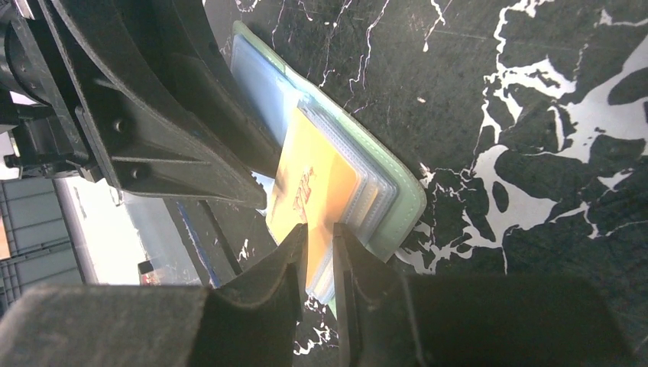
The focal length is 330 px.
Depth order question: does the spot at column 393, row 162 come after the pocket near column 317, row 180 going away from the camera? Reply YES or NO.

NO

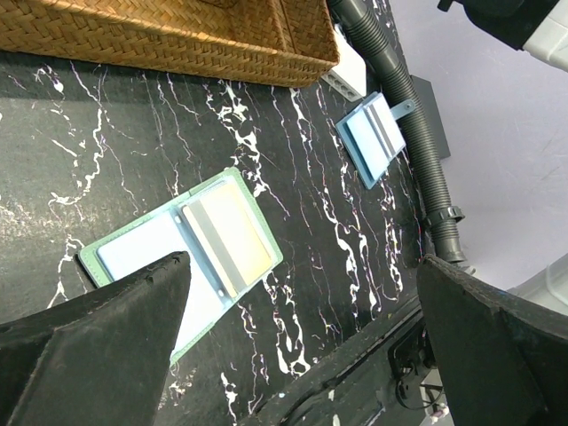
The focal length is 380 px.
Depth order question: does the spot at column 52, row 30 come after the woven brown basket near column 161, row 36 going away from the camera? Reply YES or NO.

NO

